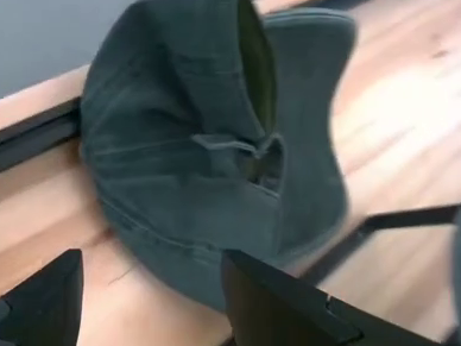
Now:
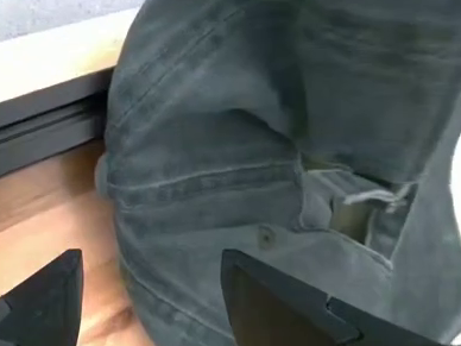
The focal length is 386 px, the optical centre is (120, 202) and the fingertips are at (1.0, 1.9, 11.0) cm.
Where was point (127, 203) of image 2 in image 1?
[96, 164]
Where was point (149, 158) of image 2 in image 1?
[104, 139]
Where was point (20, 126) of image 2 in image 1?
[26, 135]
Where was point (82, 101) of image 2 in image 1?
[65, 115]
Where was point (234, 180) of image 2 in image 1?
[162, 149]
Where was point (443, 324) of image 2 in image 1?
[321, 230]
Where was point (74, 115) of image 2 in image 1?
[61, 123]
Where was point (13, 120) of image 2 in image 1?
[20, 133]
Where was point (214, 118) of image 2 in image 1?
[135, 116]
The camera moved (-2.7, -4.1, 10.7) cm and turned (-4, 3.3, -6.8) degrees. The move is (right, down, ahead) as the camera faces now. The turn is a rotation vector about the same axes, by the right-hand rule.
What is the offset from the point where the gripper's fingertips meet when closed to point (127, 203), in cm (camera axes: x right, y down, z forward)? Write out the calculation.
Match in image 1: (96, 164)
Lens distortion: small
With the camera's turn undone = (96, 164) rotated by (4, -3.3, 6.8) degrees = (80, 132)
Parallax in y = 132 - 203 = -71 px
Pixels from centre = 132 - 202 = -70 px
Depth = (focal length × move down - pixels from centre × move ahead) / parallax = (386 × (-4.1) - (-70) × 10.7) / (-71) = (-1582.6 - (-749)) / (-71) = -833.6 / (-71) = 11.7 cm
Right of the camera = (x - centre x) × depth / focal length = (127 - 120) × 11.7 / 386 = 0.2 cm
Down from the camera = (y - centre y) × depth / focal length = (203 - 202) × 11.7 / 386 = 0.0 cm
From the fingertips = (right, down, depth) - fingertips = (0.2, 0.0, 11.7) - (1.0, 1.9, 11.0) = (-0.8, -1.9, 0.7) cm
Between the fingers? maybe
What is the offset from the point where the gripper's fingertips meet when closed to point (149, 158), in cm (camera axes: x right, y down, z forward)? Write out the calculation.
Match in image 1: (104, 139)
Lens distortion: small
With the camera's turn undone = (104, 139) rotated by (4, -3.3, 6.8) degrees = (91, 108)
Parallax in x = 91 - 149 = -58 px
Pixels from centre = 91 - 120 = -29 px
Depth = (focal length × move right - pixels from centre × move ahead) / parallax = (386 × (-2.7) - (-29) × 10.7) / (-58) = (-1042.2 - (-310.3)) / (-58) = -731.9 / (-58) = 12.6 cm
Right of the camera = (x - centre x) × depth / focal length = (149 - 120) × 12.6 / 386 = 0.9 cm
Down from the camera = (y - centre y) × depth / focal length = (158 - 202) × 12.6 / 386 = -1.4 cm
From the fingertips = (right, down, depth) - fingertips = (0.9, -1.4, 12.6) - (1.0, 1.9, 11.0) = (-0.1, -3.3, 1.6) cm
Between the fingers? no
